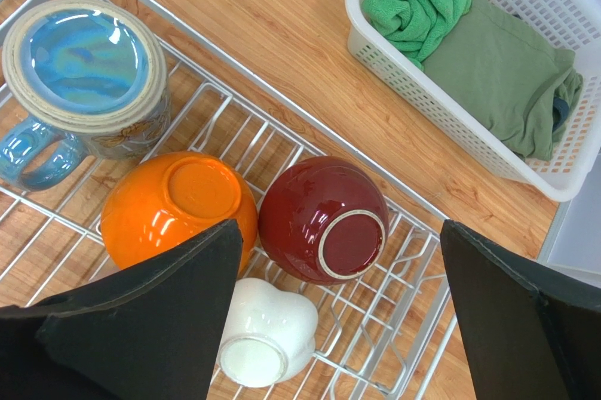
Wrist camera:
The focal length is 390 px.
Operator: Ignoring the half of the frame that the part of the dish rack at [36, 254] is in, which half remains to look at, left or right?
1) left
2) right
Robot: 2) right
Operator: Suppose the dish rack at [36, 254] gets nudged to the right in the picture; would it end up more centred?
1) no
2) yes
Robot: 2) yes
